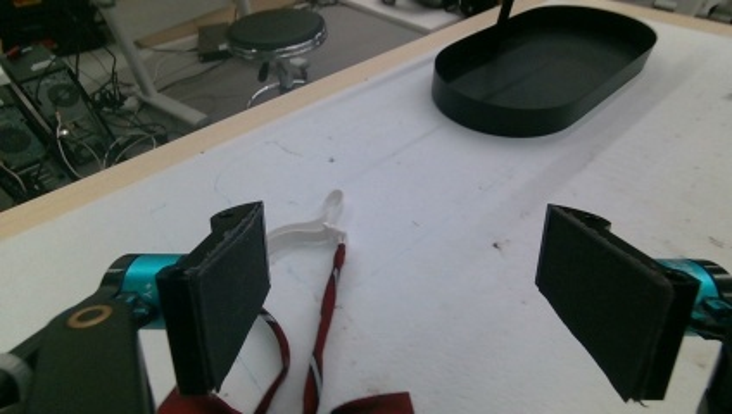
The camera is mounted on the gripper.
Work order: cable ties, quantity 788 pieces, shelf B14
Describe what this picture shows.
Two black gripper pads reach over a white tabletop holding a black tray and a pale plastic piece with a dark red cord, with a stool and computer equipment on the floor behind.

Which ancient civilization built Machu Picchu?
The Inca civilization built Machu Picchu.

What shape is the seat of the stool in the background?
The seat of the stool is round.

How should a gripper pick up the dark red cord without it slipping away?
Close the pads firmly around the cord and lift slowly, since it is thin and flexible.

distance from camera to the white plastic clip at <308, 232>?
~26.0 cm

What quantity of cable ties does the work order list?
788 pieces

